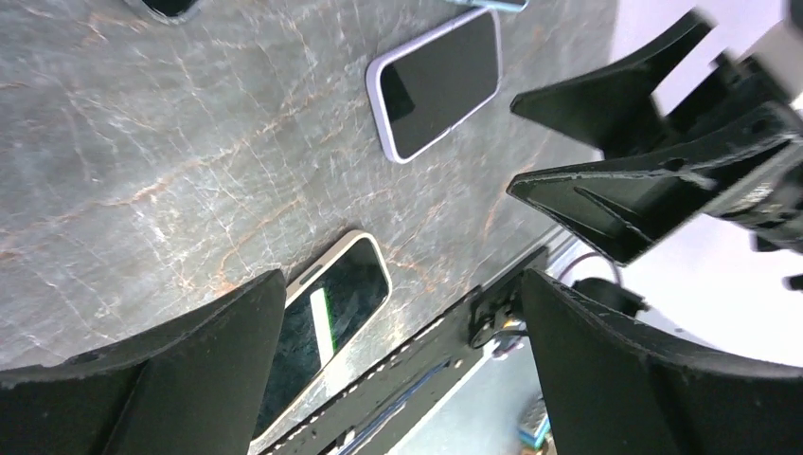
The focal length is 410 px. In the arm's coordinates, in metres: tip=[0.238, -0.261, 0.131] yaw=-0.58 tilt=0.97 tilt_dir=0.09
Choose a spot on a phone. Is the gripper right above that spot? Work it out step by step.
Phone: pixel (433, 80)
Where the gripper would land: (236, 213)
Error right in the image ≈ 0.156 m
Error up in the image ≈ 0.069 m
Image right, in the arm's axes = (cos(yaw), sin(yaw)) = (cos(-0.58), sin(-0.58)) = (0.836, -0.548)
Image up, in the arm's axes = (-sin(yaw), cos(yaw)) = (0.548, 0.836)
Move = error right × image right + error up × image up = 0.156 × (0.836, -0.548) + 0.069 × (0.548, 0.836) = (0.168, -0.028) m
New position = tip + move = (0.238, -0.261) + (0.168, -0.028) = (0.406, -0.289) m
Distance to move = √(0.168² + (-0.028)²) = 0.170 m
Lined up (within 0.02 m)? 0.170 ≥ 0.02, so no
